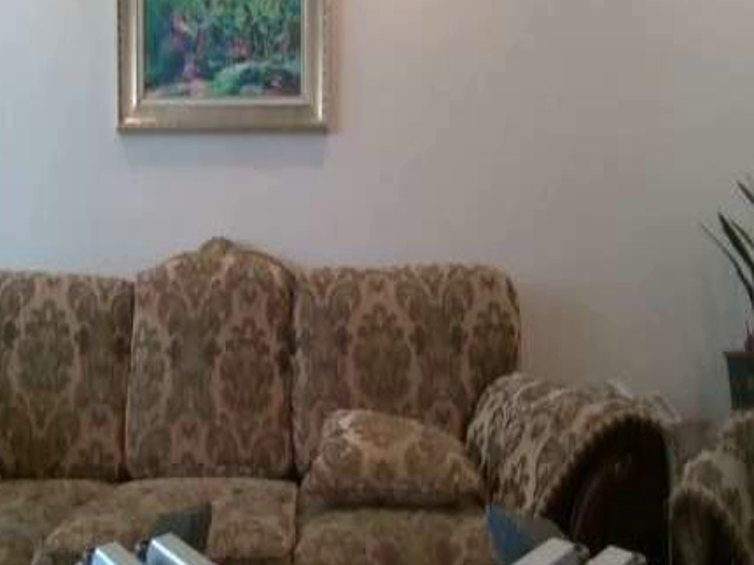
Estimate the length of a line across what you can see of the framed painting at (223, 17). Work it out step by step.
Physical span ~ 77.0 cm
Edge pixels: (119, 17), (326, 17)
Span in pixels = 326 - 119 = 207 px
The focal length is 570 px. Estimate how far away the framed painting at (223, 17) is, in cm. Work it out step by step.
Depth = focal length * physical span / span in pixels = 570 * 77.0 / 207 = 212.0 cm
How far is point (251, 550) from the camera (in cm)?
120.2
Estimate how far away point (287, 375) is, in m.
1.834
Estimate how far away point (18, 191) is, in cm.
214.3
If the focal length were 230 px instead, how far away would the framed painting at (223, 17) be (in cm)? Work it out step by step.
Depth = focal length * physical span / span in pixels = 230 * 77.0 / 207 = 85.6 cm
